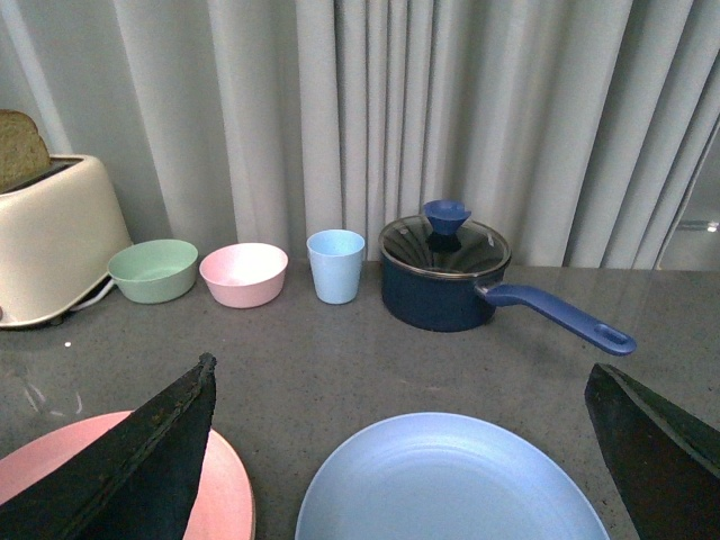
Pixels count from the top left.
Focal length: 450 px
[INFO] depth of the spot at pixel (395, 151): 59.6 cm
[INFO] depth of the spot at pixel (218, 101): 60.8 cm
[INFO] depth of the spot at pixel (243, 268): 65.3 cm
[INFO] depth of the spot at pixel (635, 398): 8.4 cm
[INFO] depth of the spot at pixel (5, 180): 54.5 cm
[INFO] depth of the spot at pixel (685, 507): 7.4 cm
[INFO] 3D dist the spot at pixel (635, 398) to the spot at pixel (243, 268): 61.1 cm
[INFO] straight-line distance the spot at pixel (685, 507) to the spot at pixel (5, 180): 69.7 cm
